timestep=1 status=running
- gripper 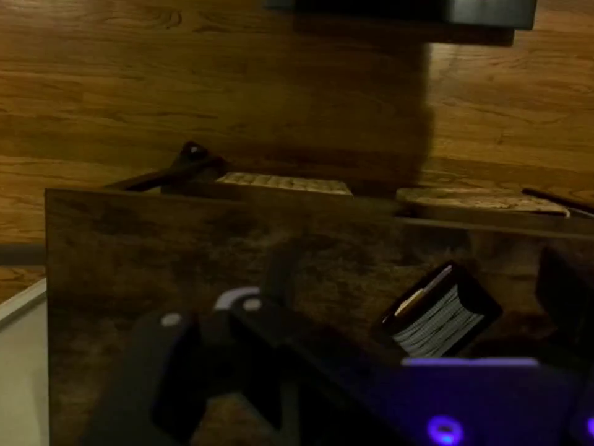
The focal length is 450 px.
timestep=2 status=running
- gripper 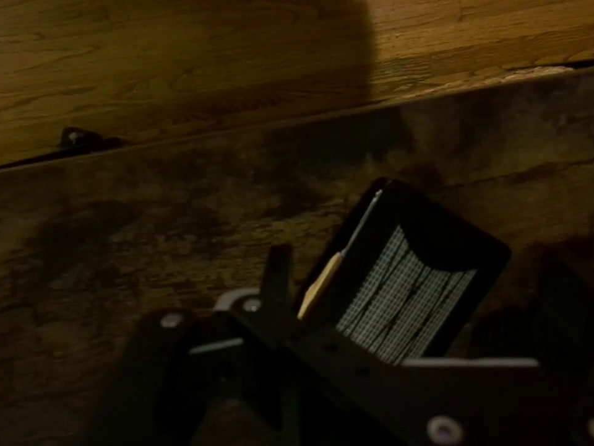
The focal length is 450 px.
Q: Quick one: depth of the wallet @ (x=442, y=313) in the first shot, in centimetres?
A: 48.7 cm.
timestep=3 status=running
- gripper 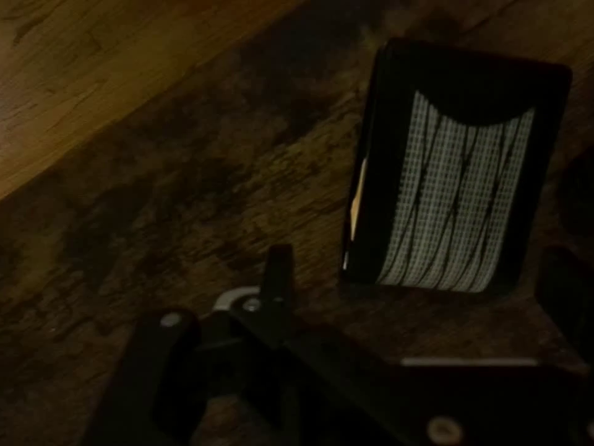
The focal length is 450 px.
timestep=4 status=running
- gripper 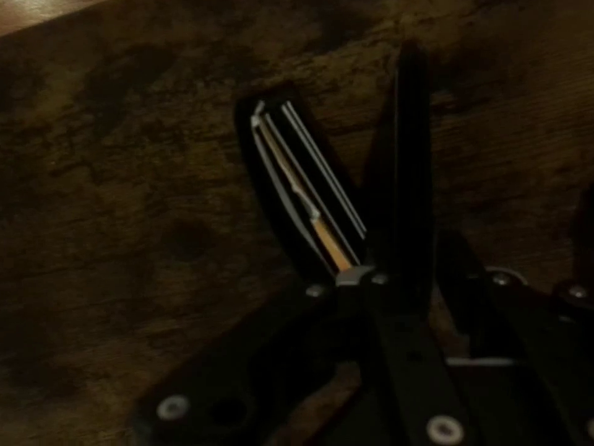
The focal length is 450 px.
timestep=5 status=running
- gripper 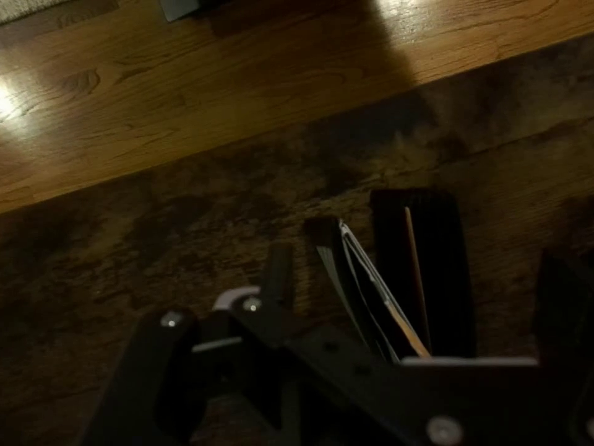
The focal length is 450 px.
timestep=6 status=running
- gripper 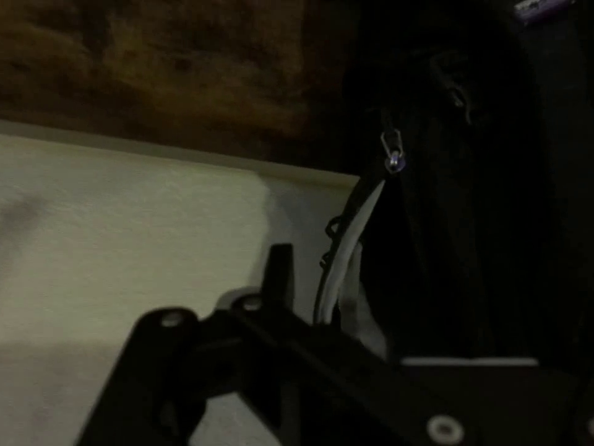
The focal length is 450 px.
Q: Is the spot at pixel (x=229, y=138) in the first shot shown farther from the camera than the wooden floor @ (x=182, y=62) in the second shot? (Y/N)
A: Y.
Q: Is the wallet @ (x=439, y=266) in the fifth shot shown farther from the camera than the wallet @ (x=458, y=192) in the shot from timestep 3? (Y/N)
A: Y.
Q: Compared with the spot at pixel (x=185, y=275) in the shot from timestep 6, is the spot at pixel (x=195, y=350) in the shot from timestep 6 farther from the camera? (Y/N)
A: N.
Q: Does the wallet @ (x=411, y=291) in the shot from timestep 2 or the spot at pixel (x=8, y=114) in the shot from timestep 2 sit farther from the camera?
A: The spot at pixel (x=8, y=114) in the shot from timestep 2.
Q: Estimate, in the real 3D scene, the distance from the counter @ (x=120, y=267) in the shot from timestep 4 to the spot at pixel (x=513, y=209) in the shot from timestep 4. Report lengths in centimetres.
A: 23.1 cm.
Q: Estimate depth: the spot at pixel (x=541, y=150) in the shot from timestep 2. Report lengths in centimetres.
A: 24.8 cm.
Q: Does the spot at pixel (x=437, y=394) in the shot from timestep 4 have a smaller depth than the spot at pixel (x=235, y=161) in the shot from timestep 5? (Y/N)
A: Y.
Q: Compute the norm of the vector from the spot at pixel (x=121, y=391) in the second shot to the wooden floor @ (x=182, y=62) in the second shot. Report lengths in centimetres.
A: 96.2 cm.
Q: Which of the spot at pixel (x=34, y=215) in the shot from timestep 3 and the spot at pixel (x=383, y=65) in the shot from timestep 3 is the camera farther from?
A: The spot at pixel (x=34, y=215) in the shot from timestep 3.
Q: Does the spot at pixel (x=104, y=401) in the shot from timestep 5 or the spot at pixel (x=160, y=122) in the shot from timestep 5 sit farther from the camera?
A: The spot at pixel (x=160, y=122) in the shot from timestep 5.
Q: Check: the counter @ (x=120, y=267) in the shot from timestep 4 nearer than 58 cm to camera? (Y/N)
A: Y.
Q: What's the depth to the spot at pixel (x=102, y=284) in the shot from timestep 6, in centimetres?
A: 36.2 cm.
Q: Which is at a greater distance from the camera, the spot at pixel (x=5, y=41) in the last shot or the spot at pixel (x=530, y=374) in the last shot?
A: The spot at pixel (x=5, y=41) in the last shot.
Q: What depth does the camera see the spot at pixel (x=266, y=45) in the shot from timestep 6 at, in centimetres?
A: 45.7 cm.
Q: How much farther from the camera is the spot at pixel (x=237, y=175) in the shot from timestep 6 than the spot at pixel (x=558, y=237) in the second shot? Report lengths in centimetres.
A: 24.1 cm.
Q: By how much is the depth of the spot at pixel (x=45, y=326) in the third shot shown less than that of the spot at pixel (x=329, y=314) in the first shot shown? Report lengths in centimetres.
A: 26.8 cm.
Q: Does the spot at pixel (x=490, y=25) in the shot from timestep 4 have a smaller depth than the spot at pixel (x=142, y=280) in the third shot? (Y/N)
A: Y.
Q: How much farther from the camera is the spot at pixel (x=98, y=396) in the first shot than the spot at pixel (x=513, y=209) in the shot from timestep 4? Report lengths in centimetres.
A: 31.8 cm.
